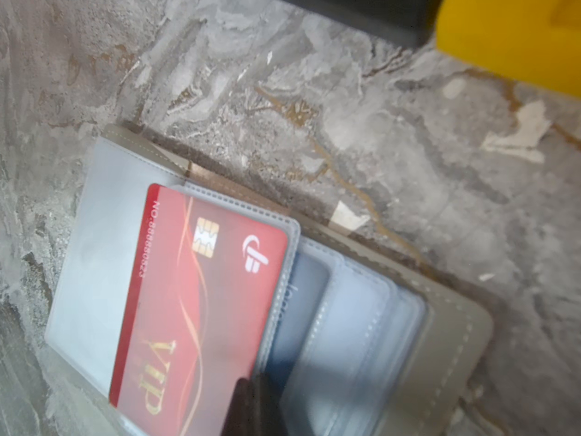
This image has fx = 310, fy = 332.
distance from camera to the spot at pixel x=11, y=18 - 19.0 cm.
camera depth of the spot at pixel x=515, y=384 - 8.1 cm.
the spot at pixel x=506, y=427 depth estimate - 8.1 cm.
